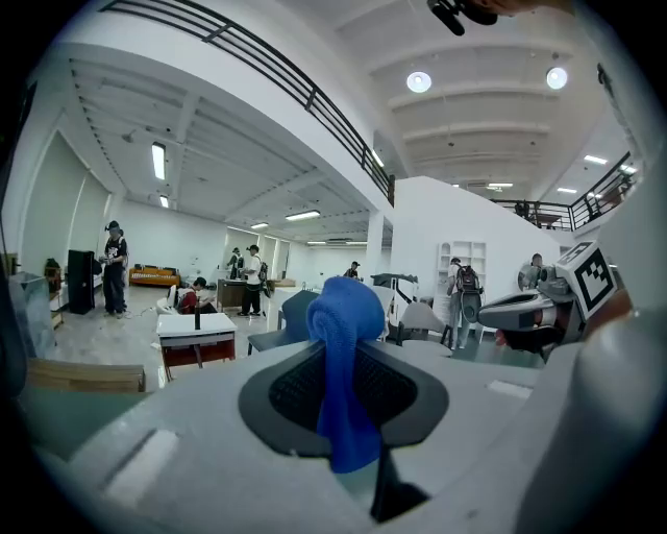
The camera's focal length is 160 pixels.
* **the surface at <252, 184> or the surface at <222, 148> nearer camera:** The surface at <222, 148>.
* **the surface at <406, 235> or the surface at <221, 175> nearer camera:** The surface at <221, 175>.
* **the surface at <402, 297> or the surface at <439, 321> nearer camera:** The surface at <439, 321>.
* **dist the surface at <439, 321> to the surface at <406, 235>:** 9 ft.
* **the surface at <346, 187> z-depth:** 8 ft.
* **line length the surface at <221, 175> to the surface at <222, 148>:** 3 ft.
